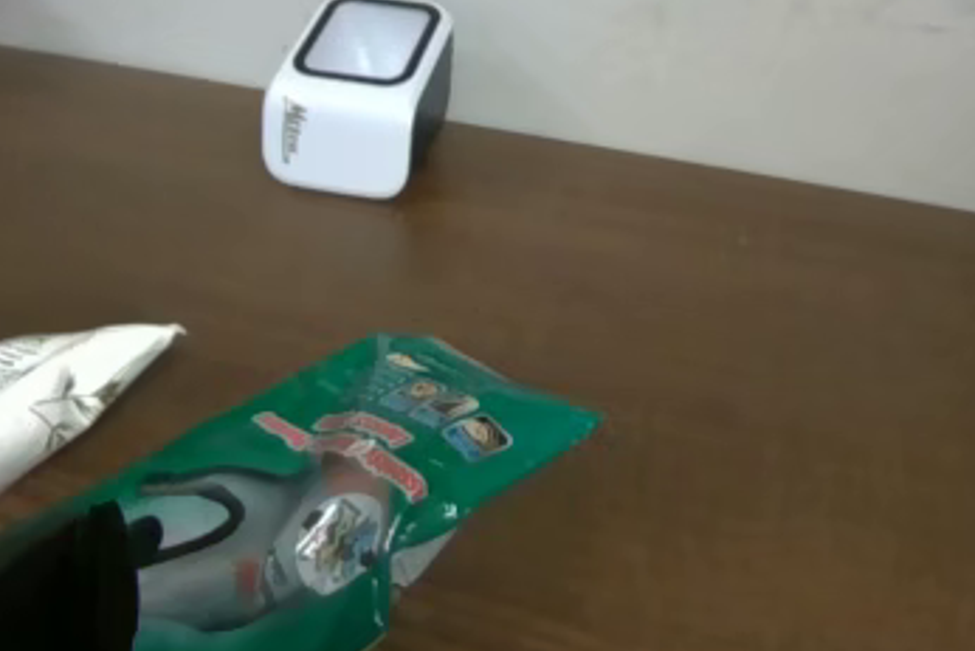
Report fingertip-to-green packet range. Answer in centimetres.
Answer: roughly 21.9 cm
